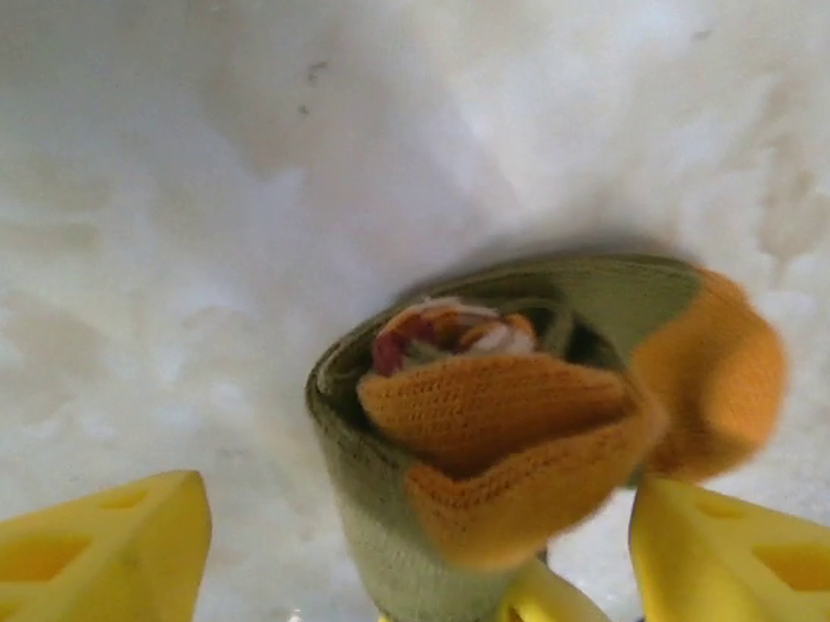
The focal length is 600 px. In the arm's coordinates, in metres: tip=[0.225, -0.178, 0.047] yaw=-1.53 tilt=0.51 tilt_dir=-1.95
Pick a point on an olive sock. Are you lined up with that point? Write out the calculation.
Olive sock: at (469, 422)
Spot straight below the gripper: (417, 502)
Gap right in the picture ≈ 0.009 m
Gap up in the picture ≈ 0.016 m
Picture right, in the arm's axes = (cos(yaw), sin(yaw)) = (cos(-1.53), sin(-1.53)) = (0.041, -0.999)
Picture up, in the arm's axes = (-sin(yaw), cos(yaw)) = (0.999, 0.041)
Move = gap right × picture right + gap up × picture up = 0.009 × (0.041, -0.999) + 0.016 × (0.999, 0.041) = (0.016, -0.008) m
Goal = tip + move = (0.225, -0.178) + (0.016, -0.008) = (0.241, -0.186) m
Distance to move = √(0.016² + (-0.008)²) = 0.018 m
Lined up (within 0.02 m)? 0.018 < 0.02, so yes
